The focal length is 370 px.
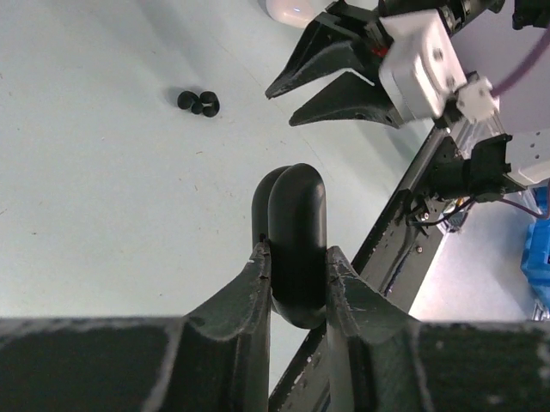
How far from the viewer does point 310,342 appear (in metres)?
0.451

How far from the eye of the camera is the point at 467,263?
66.0 cm

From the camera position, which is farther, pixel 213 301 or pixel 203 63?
pixel 203 63

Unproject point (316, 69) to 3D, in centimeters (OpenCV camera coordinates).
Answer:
(3.4, -11.1, 29.9)

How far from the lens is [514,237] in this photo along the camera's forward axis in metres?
0.784

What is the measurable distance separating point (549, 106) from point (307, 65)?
0.686 m

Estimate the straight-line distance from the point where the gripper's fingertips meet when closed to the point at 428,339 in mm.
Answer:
117

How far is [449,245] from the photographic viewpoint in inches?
25.03

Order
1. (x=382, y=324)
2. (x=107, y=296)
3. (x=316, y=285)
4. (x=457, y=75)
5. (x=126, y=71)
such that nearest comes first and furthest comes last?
(x=382, y=324) → (x=316, y=285) → (x=457, y=75) → (x=107, y=296) → (x=126, y=71)

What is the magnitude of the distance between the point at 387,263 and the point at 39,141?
1.450ft

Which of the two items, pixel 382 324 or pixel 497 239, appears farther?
pixel 497 239

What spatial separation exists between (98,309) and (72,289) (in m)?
0.027

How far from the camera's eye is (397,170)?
57.9cm

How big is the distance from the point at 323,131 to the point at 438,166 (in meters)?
0.243

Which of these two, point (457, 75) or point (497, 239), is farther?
point (497, 239)

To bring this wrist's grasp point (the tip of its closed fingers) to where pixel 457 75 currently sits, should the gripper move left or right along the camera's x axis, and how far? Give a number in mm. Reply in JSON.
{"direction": "right", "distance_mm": 102}

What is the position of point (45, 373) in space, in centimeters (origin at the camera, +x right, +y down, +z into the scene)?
(-2.0, 1.4, 3.3)

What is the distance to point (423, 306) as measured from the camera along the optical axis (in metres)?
0.574

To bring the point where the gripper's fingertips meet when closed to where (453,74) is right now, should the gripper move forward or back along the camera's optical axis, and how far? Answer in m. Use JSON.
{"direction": "forward", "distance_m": 0.069}

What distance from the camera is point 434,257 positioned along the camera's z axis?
600mm

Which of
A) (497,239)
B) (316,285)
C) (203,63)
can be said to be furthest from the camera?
(497,239)

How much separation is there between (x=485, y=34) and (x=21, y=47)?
0.760m

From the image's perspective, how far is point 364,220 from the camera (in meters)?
0.525

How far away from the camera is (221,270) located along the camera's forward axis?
0.397 metres

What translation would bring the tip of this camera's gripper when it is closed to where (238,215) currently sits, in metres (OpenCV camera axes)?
(-0.051, -0.008, 0.266)

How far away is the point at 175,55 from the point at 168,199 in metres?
0.152

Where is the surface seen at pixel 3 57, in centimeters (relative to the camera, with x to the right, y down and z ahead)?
(-21.6, -11.9, 31.4)
